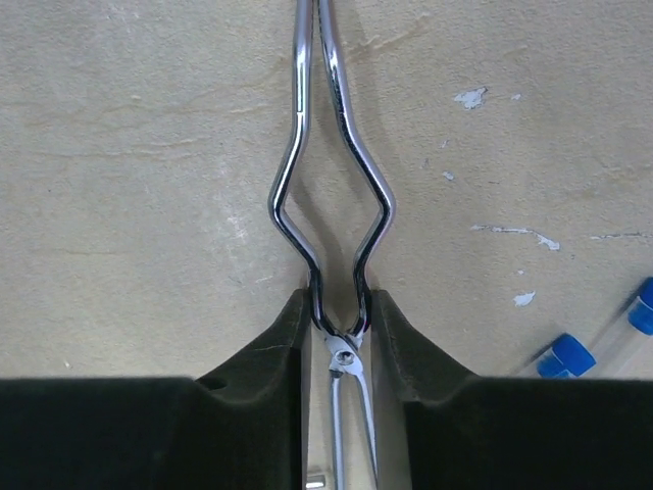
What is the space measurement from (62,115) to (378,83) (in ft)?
0.297

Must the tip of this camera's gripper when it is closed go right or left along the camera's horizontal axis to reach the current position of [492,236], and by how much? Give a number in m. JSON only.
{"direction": "right", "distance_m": 0.048}

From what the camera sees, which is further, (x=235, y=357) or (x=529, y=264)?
(x=529, y=264)

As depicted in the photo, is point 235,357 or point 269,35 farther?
point 269,35

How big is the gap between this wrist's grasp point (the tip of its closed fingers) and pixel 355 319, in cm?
1.1

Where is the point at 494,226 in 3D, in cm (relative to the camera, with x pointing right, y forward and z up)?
(5.3, 13.9, 0.6)

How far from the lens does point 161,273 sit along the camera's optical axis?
15.1 centimetres

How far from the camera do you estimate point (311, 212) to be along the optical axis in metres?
0.139

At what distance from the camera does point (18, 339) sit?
0.543 feet

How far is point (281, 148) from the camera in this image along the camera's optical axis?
5.16 inches

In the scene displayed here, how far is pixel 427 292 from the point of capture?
5.91 inches

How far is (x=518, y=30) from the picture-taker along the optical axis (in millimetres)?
115

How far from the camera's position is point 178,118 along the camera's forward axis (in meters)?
0.129

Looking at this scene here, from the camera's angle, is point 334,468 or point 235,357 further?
point 334,468

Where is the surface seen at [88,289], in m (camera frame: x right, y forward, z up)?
(-0.082, 0.155, -0.015)

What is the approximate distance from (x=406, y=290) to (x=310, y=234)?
0.125 ft

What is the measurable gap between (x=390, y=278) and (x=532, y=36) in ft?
0.267

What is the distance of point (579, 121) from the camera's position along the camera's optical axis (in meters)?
0.124

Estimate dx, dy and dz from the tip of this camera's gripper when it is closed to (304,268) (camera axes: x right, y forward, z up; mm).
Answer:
(-13, -1, 10)

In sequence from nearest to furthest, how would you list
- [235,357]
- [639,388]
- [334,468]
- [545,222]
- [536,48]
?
[639,388]
[235,357]
[536,48]
[545,222]
[334,468]

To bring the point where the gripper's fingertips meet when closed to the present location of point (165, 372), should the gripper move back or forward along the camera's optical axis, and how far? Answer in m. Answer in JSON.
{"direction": "forward", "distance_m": 0.020}

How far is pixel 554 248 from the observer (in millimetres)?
141

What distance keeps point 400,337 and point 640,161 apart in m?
0.095

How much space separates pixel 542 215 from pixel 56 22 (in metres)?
0.148

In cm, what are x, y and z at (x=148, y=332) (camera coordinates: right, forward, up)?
(-6.4, 16.2, -3.2)

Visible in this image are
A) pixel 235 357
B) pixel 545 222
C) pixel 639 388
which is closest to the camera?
pixel 639 388
